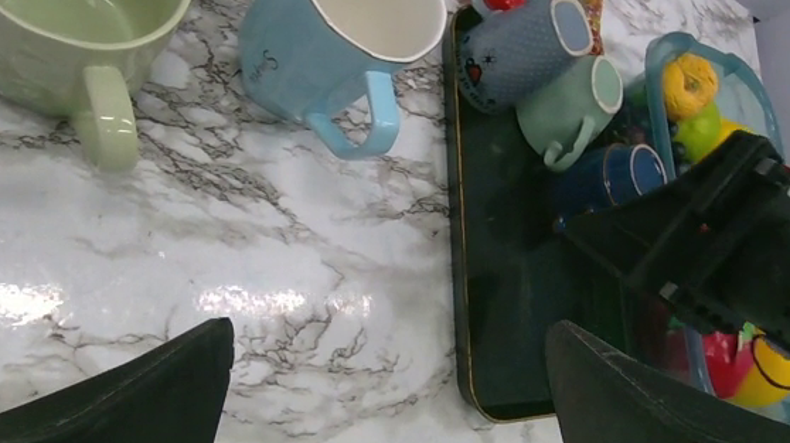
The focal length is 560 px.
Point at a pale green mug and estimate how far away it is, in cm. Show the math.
Position in the image: (564, 116)
Endpoints: (530, 145), (621, 78)
Size in the image = √((621 − 530)² + (145 − 78)²) = 113 px
Physical size ≈ 9.2 cm
Distance from the camera = focal length × physical size ÷ size in the image = 560 × 9.2 ÷ 113 = 45.6 cm
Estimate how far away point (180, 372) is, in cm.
11.7
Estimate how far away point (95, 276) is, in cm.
27.0
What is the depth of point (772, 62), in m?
0.856
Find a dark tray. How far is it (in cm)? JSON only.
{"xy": [523, 279], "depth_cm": 44.1}
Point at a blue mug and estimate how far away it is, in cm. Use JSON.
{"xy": [346, 10], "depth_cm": 28.1}
